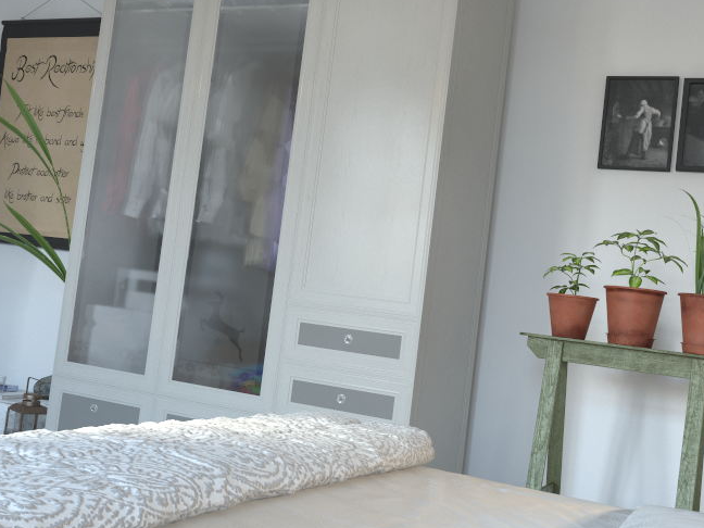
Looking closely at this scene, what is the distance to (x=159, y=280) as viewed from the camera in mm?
3432

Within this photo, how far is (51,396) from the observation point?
141 inches

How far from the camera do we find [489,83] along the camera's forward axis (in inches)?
136

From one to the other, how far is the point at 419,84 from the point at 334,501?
2127mm

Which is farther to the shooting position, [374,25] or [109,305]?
[109,305]

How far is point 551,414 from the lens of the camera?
3027mm

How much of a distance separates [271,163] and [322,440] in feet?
15.3

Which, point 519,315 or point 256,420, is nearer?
point 256,420

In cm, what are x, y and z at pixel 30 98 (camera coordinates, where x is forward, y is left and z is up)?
(469, 160, 82)

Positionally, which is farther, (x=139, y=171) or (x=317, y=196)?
(x=139, y=171)

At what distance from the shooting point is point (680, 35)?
3507 millimetres

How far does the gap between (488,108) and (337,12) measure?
0.66 metres

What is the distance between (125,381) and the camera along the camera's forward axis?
3.45 metres

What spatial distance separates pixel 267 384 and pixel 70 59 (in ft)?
7.40

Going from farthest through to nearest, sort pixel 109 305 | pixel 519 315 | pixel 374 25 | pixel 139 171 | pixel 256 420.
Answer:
pixel 109 305
pixel 139 171
pixel 519 315
pixel 374 25
pixel 256 420

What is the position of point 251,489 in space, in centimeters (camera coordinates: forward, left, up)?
(105, 11, -24)

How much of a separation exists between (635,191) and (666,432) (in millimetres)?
853

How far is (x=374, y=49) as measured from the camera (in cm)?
317

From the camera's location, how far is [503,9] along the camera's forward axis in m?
3.53

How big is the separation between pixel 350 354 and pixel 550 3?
1612mm

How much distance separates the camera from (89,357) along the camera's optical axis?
614 centimetres

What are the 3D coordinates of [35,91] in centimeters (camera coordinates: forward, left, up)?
(469, 157, 86)

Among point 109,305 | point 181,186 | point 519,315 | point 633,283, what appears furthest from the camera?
point 109,305
